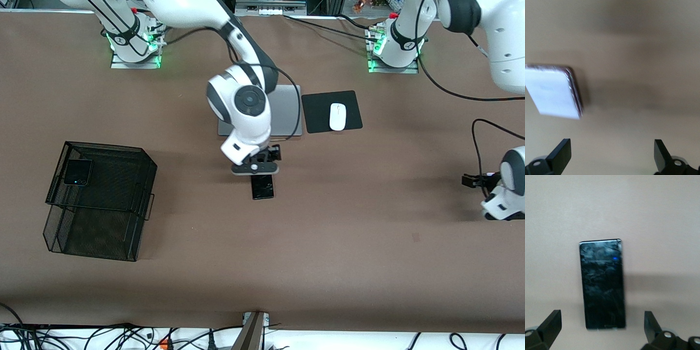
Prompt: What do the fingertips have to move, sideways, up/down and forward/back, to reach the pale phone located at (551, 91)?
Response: Left 3.6 in, then up 2.2 in, then forward 1.8 in.

